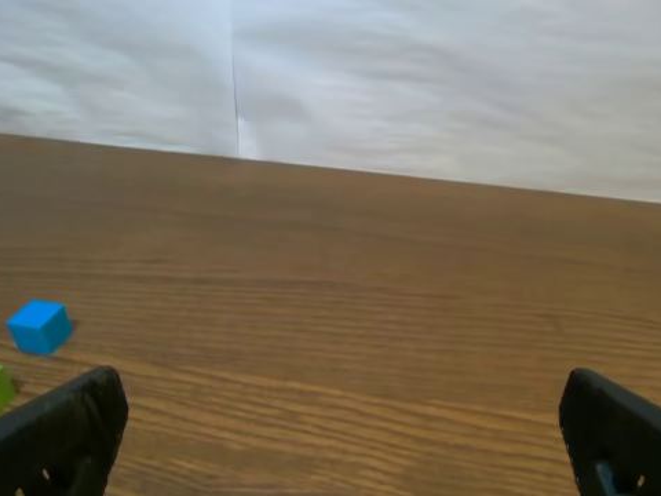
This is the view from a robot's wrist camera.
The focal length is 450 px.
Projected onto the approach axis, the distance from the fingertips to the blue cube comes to 17 centimetres.
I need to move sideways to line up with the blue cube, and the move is 22 centimetres to the left.
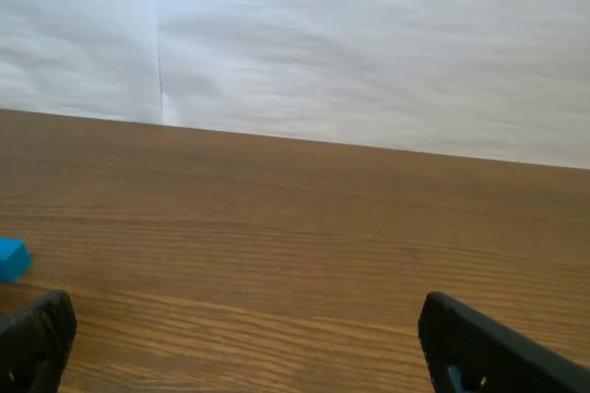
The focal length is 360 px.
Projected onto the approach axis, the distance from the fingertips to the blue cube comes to 17 centimetres.
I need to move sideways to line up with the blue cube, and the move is 22 centimetres to the left.
